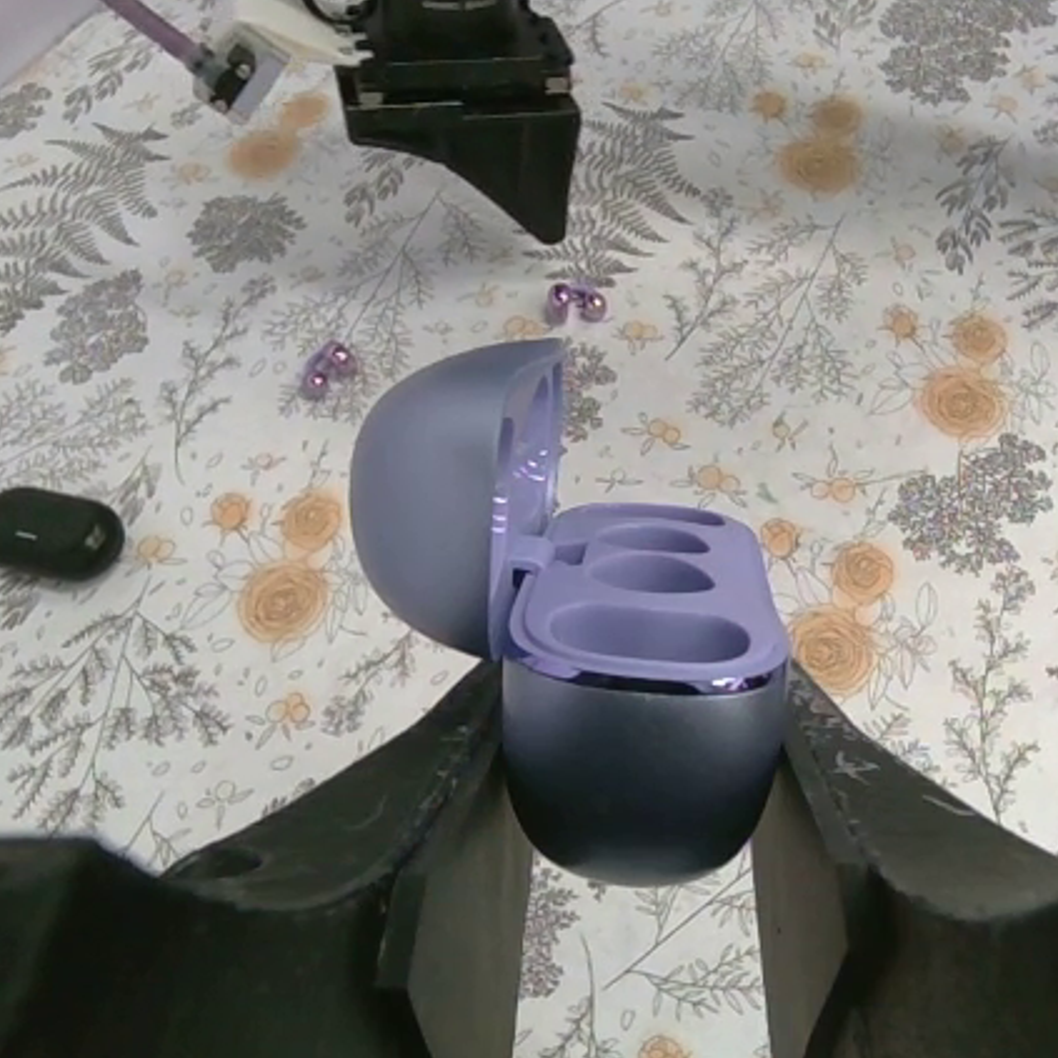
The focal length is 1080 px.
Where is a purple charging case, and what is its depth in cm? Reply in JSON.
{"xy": [604, 596], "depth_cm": 10.5}
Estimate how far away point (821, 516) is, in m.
0.487
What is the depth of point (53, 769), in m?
0.438
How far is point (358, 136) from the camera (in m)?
0.450
